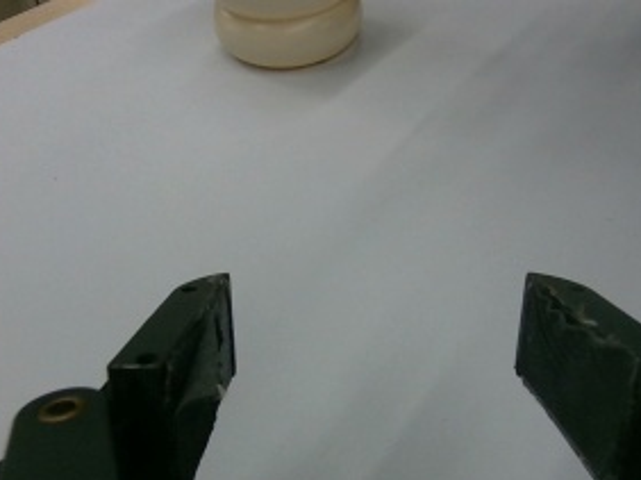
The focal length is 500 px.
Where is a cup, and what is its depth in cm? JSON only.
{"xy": [289, 28], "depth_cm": 30.3}
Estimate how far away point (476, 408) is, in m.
0.18
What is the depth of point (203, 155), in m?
0.28
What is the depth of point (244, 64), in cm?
33.9
